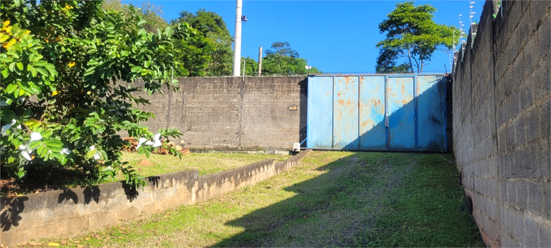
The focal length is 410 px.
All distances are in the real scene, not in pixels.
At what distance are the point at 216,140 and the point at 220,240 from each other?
36.9 ft

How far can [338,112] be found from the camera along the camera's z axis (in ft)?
50.6

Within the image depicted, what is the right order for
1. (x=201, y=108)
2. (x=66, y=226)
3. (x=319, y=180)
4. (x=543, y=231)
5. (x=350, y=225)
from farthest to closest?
1. (x=201, y=108)
2. (x=319, y=180)
3. (x=350, y=225)
4. (x=66, y=226)
5. (x=543, y=231)

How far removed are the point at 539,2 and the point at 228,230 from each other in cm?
471

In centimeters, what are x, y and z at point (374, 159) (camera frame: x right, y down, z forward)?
(309, 110, 1261)

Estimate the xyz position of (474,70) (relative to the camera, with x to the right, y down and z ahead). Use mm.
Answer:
(2790, -748, 5695)

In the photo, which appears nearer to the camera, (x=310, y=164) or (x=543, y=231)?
(x=543, y=231)

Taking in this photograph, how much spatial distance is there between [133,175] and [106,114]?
96 centimetres

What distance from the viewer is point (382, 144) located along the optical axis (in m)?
14.9

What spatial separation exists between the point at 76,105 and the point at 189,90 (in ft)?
37.1

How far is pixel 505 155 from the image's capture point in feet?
11.6

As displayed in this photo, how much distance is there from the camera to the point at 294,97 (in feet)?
52.1

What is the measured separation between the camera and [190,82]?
1683 cm

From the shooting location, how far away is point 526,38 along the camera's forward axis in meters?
2.80

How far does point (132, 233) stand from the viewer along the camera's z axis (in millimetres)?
5480

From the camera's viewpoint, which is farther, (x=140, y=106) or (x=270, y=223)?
(x=140, y=106)

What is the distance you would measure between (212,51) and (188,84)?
1551cm

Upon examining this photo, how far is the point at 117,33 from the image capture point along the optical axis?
197 inches

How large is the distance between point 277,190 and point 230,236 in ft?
12.1

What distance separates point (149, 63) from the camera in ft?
15.9

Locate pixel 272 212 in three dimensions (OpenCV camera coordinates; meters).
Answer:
(-0.05, 1.54, 7.03)

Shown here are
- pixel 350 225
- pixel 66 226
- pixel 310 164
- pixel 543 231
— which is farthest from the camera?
pixel 310 164

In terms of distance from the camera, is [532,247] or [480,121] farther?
[480,121]
